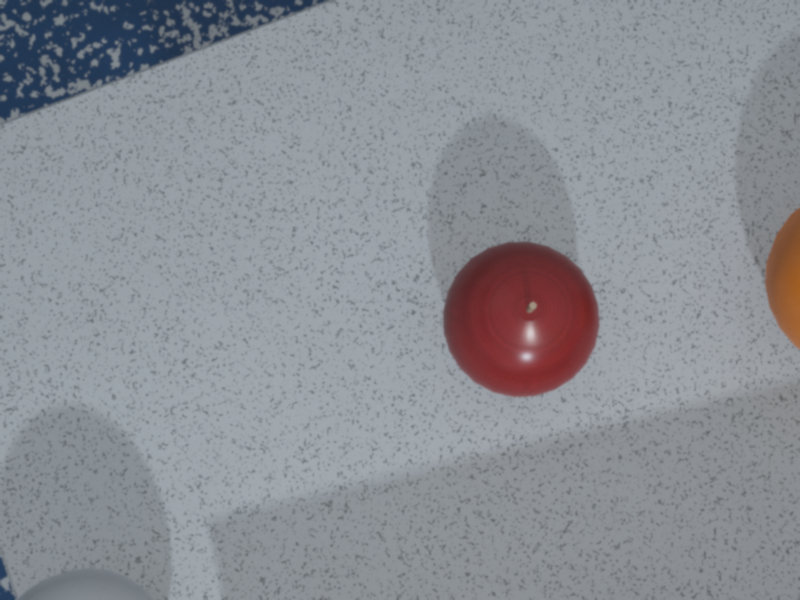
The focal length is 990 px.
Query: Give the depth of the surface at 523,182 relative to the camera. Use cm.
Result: 43.0 cm
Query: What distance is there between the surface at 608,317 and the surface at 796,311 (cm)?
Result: 7.7 cm
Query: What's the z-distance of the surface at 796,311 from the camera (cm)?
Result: 37.6 cm
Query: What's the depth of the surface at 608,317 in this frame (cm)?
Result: 42.1 cm
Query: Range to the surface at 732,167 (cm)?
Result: 43.1 cm
